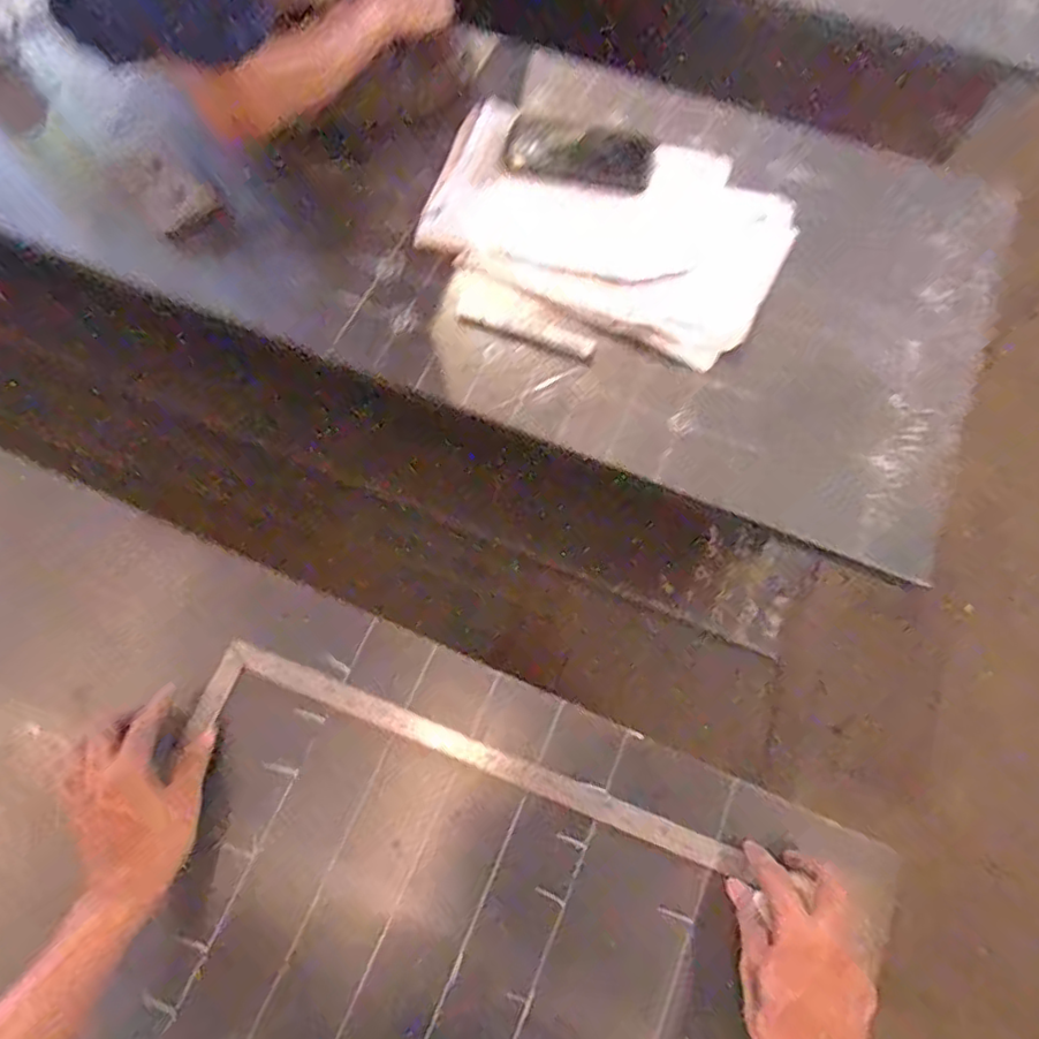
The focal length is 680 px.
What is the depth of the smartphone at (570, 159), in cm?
79.8
